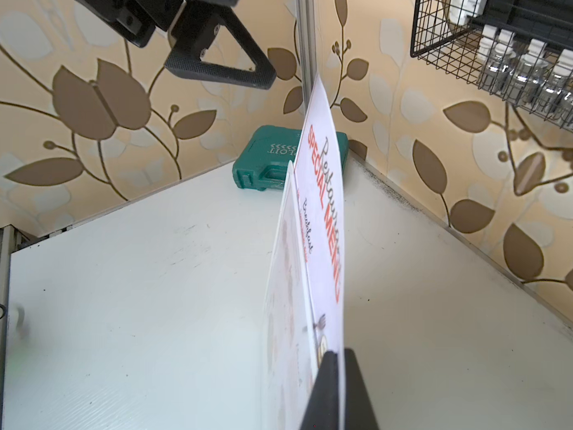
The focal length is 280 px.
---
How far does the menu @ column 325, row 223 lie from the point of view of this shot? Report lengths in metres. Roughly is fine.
0.11

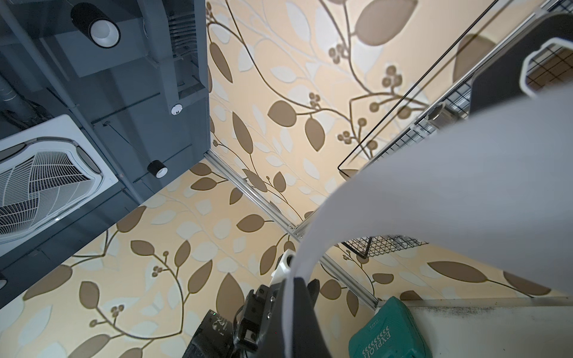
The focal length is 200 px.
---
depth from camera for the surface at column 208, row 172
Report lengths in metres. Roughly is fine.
0.98

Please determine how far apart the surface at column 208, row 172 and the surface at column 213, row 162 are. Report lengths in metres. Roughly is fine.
0.05

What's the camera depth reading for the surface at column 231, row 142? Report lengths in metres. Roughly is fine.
0.82

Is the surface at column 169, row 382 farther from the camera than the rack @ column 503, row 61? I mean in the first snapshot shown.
Yes.

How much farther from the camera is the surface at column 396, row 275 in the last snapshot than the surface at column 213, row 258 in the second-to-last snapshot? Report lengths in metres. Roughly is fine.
0.09

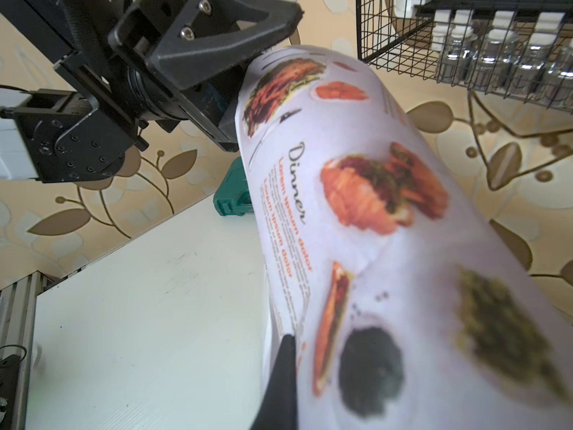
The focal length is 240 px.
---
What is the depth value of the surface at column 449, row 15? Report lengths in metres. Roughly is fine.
0.17

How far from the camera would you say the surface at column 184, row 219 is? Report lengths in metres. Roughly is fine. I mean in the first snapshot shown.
0.64

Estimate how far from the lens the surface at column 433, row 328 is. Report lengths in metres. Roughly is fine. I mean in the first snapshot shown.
0.40

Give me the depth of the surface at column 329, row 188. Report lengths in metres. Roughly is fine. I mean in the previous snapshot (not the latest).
0.61

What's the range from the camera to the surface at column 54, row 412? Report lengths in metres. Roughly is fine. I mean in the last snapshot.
0.40

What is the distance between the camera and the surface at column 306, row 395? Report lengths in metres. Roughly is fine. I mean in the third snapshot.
0.06

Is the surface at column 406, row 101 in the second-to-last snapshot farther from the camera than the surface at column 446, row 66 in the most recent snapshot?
Yes.

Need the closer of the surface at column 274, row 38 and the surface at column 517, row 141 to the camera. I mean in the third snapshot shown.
surface at column 274, row 38

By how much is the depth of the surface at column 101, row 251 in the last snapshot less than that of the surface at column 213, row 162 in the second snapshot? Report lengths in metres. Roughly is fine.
0.31

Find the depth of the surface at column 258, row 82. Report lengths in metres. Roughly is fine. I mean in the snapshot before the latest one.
0.54

